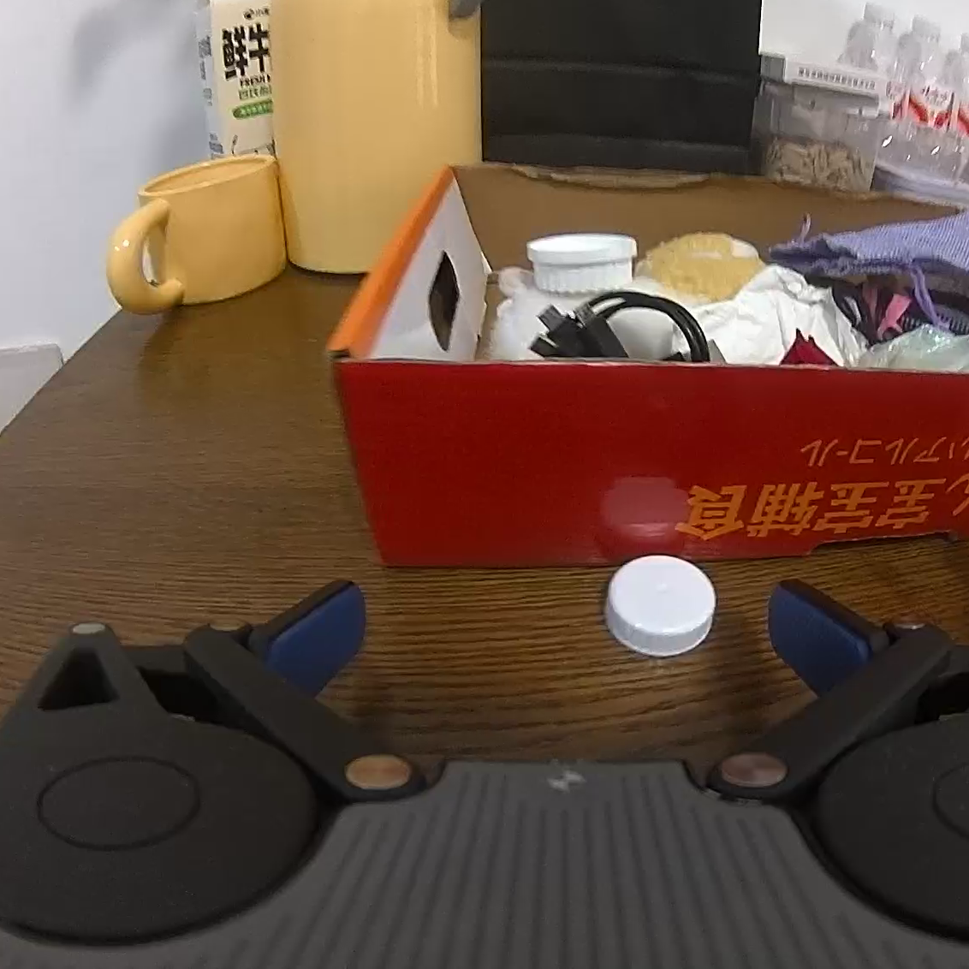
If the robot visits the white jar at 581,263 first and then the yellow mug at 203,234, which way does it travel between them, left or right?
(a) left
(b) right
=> a
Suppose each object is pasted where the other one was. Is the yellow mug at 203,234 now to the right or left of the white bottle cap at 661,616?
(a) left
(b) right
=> b
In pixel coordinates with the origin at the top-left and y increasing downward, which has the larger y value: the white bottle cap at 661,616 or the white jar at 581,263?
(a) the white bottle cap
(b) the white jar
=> a
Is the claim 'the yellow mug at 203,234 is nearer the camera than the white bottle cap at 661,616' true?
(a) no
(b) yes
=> a
